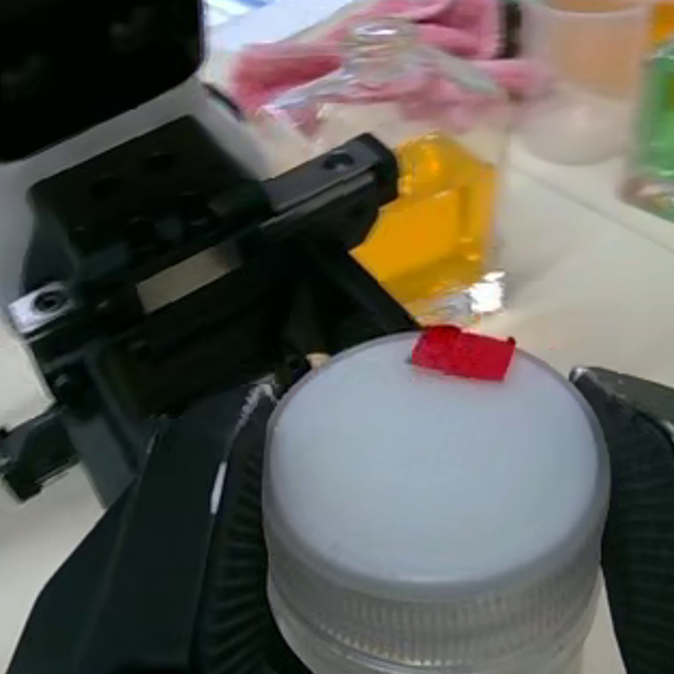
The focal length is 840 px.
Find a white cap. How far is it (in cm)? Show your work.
Pixel: (436, 505)
Edges: (264, 506), (598, 549)
Apparent span = sqrt((598 - 264)**2 + (549 - 506)**2) = 337 px
True span ~ 3.3 cm
Depth = focal length * true span / apparent span = 840 * 3.3 / 337 = 8.2 cm
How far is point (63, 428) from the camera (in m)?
0.15
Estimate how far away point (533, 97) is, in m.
0.48
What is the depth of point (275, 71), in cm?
53.2
